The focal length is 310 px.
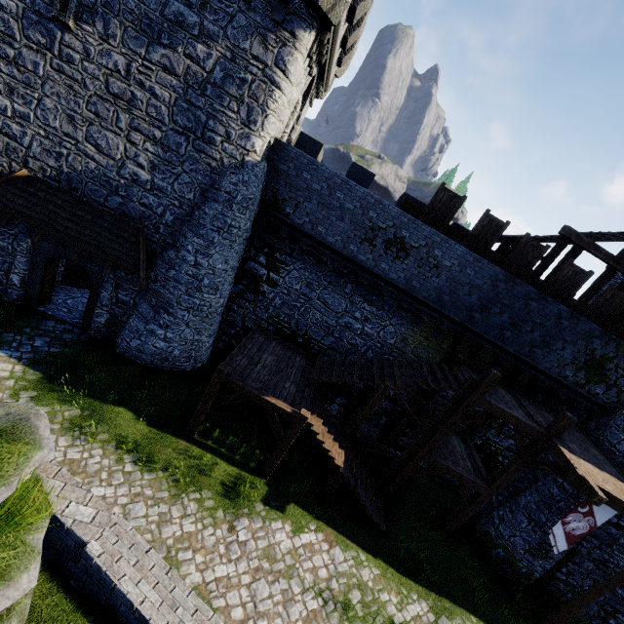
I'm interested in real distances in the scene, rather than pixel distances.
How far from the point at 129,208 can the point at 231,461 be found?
9877mm

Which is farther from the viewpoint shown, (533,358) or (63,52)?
(533,358)

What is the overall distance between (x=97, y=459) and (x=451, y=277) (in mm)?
13717

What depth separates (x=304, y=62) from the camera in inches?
416

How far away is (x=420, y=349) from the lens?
14297 mm

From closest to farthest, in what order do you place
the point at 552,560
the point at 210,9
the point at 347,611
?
the point at 347,611, the point at 210,9, the point at 552,560

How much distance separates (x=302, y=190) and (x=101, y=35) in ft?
24.9

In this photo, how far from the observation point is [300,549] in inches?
375

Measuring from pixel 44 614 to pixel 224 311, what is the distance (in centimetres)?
1216

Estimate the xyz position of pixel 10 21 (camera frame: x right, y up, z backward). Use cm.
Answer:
(-904, 869, -934)

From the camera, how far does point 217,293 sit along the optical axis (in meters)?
12.4

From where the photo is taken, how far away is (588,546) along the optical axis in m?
12.1

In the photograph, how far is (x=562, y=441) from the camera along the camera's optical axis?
36.2 feet

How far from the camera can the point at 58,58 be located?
381 inches

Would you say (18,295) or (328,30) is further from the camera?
(18,295)

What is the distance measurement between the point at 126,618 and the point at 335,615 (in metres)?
7.17

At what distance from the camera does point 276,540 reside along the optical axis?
9398 mm

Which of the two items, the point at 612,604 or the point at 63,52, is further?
the point at 612,604

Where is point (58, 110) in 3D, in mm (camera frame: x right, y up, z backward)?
(-8338, 6609, -10242)

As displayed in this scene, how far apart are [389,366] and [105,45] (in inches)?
567

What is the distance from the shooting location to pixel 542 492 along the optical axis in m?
12.6

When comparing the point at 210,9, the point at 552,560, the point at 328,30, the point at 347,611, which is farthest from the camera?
the point at 552,560

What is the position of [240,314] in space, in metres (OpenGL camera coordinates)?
(-3.47, -0.12, -15.10)
